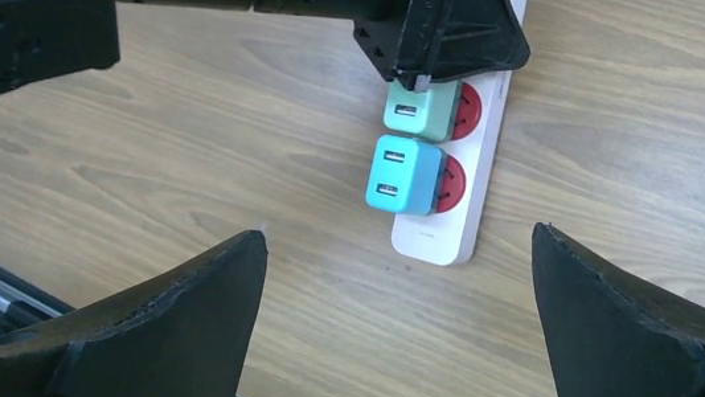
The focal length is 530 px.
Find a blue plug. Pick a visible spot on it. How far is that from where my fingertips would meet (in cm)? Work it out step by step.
Where the fingertips would meet: pixel (396, 241), depth: about 14.9 cm
Blue plug: pixel (408, 166), depth: about 27.6 cm
Forward = object depth - fingertip depth = 27.6 - 14.9 = 12.7 cm
Right of the fingertips: about 0.1 cm
Down from the fingertips: about -2.3 cm
Distance = sqrt(forward^2 + right^2 + down^2) = sqrt(12.7^2 + 0.1^2 + (-2.3)^2) = 12.9 cm
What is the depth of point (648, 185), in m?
0.317
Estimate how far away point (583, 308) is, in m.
0.102
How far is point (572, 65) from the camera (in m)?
0.333
